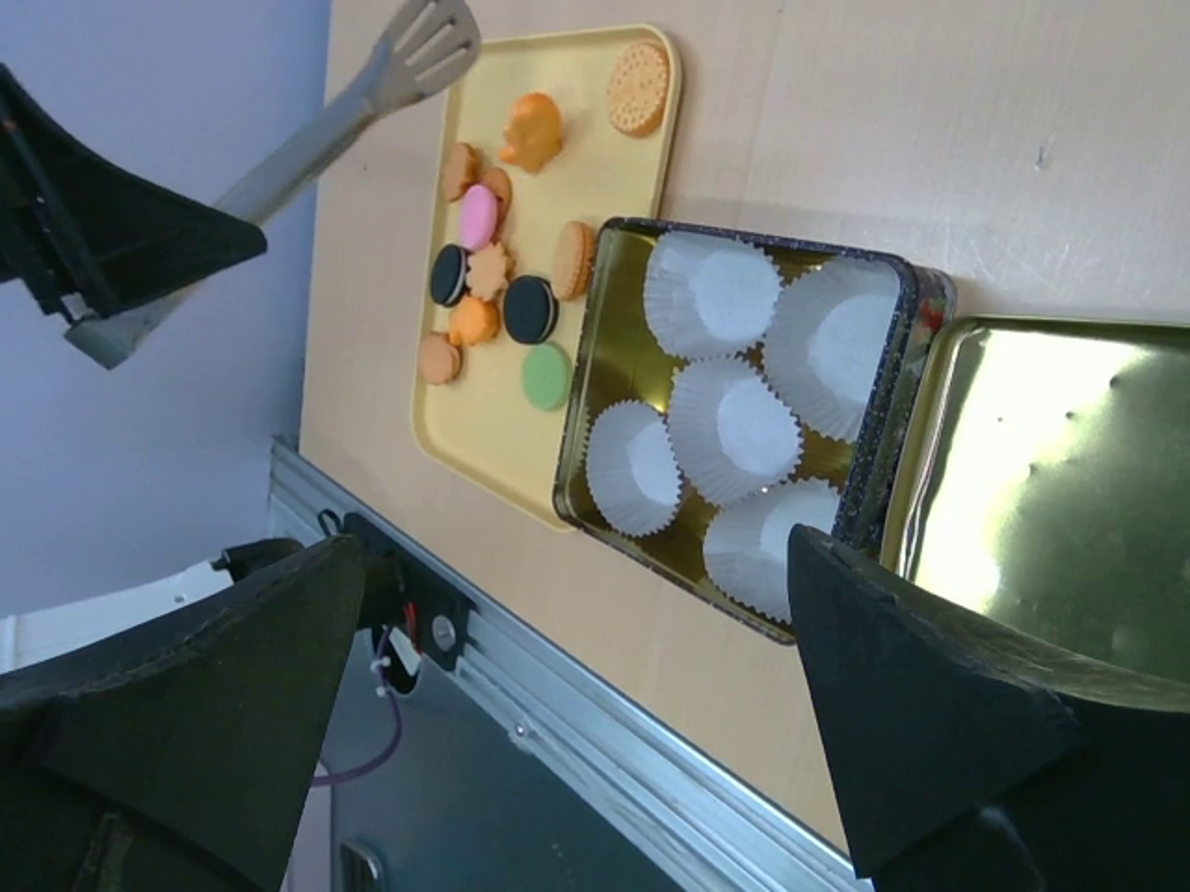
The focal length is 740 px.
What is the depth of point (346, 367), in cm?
70.1
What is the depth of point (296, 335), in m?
0.818
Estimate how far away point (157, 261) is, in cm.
32.7
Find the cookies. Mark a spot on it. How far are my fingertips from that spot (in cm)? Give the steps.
Where the fingertips would meet: at (572, 546), depth ≈ 14.9 cm
Cookies: at (493, 270), depth ≈ 50.6 cm
Ahead = object depth - fingertip depth = 50.6 - 14.9 = 35.7 cm
Right of the fingertips ≈ -6.7 cm
Down from the fingertips ≈ -14.4 cm
Total distance = sqrt(ahead^2 + right^2 + down^2) = sqrt(35.7^2 + (-6.7)^2 + (-14.4)^2) = 39.1 cm
